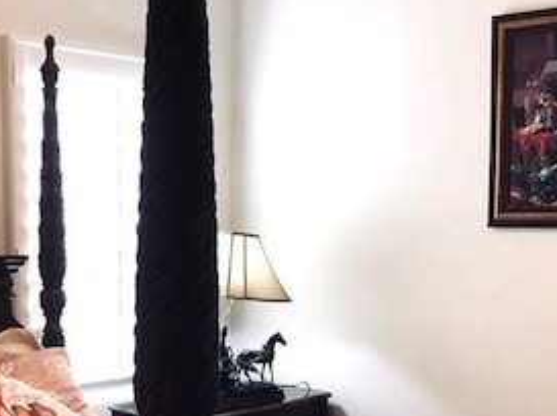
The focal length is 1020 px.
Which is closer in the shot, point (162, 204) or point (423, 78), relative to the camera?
point (162, 204)

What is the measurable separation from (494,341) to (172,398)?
2.71 metres

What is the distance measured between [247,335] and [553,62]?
1751 mm

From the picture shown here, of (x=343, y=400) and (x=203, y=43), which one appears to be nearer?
(x=203, y=43)

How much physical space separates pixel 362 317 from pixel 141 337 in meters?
2.96

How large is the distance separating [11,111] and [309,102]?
1.25 meters

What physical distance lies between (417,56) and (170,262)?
294cm

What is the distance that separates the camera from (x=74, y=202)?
12.6ft

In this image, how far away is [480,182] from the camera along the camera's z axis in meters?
3.74

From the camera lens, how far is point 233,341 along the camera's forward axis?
452 cm

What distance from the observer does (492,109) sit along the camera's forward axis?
146 inches

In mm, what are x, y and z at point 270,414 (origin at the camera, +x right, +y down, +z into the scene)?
(-30, 778, 3791)

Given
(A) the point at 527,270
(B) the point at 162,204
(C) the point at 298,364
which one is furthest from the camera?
(C) the point at 298,364

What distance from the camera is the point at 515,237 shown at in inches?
143

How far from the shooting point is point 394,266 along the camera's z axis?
396 centimetres

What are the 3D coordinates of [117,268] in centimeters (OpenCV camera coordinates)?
(-63, 24, 397)

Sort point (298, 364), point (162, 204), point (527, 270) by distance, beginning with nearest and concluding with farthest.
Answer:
1. point (162, 204)
2. point (527, 270)
3. point (298, 364)

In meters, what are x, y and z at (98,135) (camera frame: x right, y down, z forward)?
(-0.68, -0.27, 3.91)

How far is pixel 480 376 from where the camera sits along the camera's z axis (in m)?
3.71

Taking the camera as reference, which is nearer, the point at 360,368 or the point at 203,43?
the point at 203,43

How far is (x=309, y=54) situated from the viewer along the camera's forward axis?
4.28 metres

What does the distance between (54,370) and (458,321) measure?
4.96ft

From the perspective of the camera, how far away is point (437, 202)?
3.85 meters
